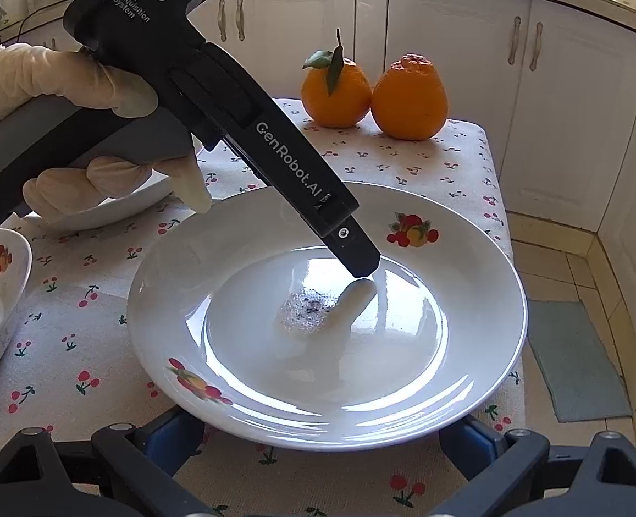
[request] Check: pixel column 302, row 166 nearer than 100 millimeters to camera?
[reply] no
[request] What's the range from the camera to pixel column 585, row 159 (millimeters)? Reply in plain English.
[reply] Maybe 995 millimeters.
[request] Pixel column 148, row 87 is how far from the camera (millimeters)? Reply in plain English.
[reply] The camera is 135 millimeters from pixel column 148, row 87.
